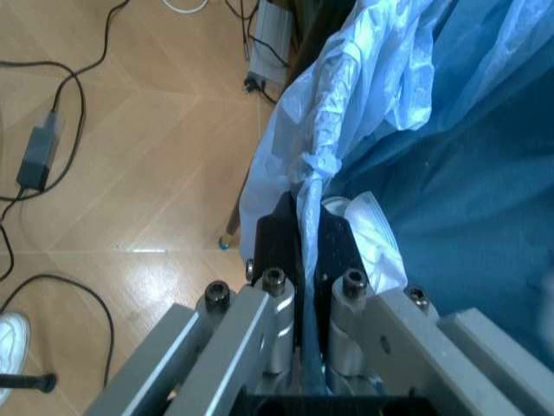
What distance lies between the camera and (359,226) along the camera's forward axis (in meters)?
0.243

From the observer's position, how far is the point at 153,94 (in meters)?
0.879

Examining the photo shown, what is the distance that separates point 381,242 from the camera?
24.6 cm

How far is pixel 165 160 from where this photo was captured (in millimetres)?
846

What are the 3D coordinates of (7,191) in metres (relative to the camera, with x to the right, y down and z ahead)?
(-0.694, -0.035, 0.712)

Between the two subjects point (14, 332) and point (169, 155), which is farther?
point (169, 155)

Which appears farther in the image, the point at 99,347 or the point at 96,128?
the point at 96,128

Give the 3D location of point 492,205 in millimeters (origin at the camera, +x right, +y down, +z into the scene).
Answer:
(157, -2, 200)

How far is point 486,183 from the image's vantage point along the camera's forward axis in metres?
0.199

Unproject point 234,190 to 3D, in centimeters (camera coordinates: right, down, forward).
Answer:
(-13.1, -4.7, 88.9)

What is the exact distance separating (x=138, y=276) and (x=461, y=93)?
784 millimetres

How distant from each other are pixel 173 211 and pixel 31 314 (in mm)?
381

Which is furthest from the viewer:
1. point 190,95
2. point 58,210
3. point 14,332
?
point 190,95

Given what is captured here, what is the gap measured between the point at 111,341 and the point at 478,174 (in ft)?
2.655

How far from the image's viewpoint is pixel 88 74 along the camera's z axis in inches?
32.87

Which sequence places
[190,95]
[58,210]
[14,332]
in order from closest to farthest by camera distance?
[14,332] < [58,210] < [190,95]

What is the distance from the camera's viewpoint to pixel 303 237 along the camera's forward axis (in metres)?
0.102

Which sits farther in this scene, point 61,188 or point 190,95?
point 190,95

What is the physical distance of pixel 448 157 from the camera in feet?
0.679

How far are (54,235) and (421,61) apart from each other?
87.7 centimetres

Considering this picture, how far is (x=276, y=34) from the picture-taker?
3.339ft

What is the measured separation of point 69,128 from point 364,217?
2.877 feet

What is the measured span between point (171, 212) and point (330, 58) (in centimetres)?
77.7
